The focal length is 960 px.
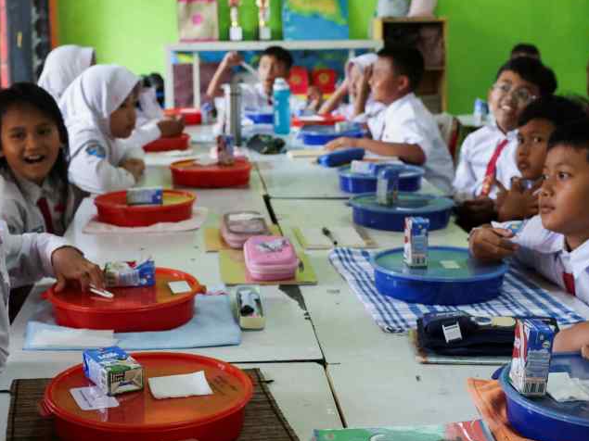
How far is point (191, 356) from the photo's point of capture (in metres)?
1.55

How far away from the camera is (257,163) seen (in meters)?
4.17

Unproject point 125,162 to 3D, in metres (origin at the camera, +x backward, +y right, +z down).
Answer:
(-3.83, -0.68, -0.23)

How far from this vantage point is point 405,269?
210cm

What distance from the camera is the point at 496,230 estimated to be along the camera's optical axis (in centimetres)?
226

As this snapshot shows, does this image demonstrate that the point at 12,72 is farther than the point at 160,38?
No

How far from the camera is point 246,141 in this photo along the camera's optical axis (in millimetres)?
4751

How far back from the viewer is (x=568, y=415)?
130 centimetres

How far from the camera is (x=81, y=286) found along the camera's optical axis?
200 cm

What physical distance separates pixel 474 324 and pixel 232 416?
1.84 feet

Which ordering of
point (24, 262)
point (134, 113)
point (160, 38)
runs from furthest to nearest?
point (160, 38) > point (134, 113) > point (24, 262)

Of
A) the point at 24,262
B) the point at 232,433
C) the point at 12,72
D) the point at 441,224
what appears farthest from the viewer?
the point at 12,72

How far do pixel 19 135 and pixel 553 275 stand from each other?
5.22 feet

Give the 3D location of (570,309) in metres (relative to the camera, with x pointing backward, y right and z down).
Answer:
(-1.99, 0.58, 0.19)

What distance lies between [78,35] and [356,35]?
2.09 metres

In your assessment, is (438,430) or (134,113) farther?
(134,113)

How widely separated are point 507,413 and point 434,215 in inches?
55.1

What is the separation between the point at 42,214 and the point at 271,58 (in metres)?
3.51

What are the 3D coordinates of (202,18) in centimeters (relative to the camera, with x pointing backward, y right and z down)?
(-698, -67, -148)

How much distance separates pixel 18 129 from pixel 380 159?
1.58 m

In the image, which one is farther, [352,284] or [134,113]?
[134,113]

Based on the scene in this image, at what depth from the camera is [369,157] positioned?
4056mm

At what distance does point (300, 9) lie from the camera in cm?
712
